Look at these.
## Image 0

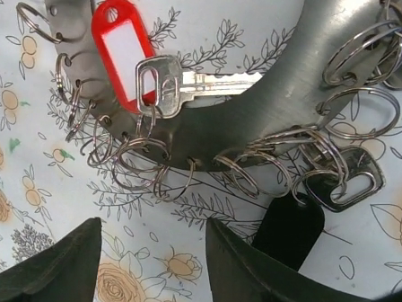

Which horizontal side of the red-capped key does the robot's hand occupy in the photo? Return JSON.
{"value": "right"}
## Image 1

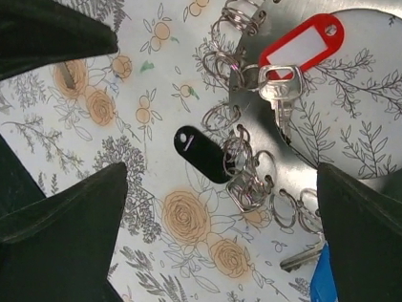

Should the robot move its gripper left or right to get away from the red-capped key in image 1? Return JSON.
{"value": "left"}
